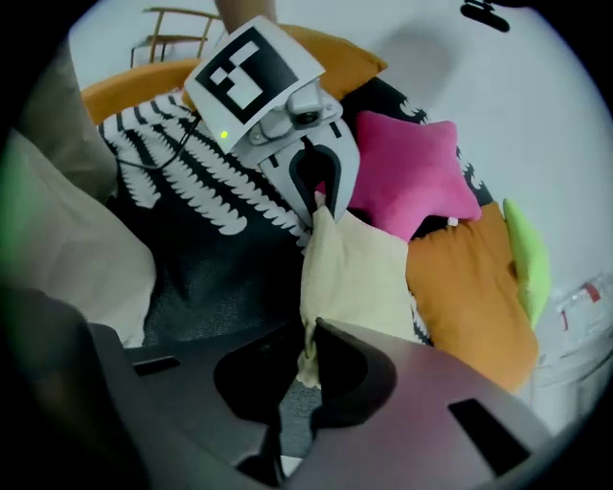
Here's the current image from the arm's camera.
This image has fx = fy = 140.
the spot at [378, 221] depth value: 0.251 m
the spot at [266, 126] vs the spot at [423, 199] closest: the spot at [266, 126]
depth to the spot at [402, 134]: 0.187 m
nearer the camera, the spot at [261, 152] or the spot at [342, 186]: the spot at [261, 152]
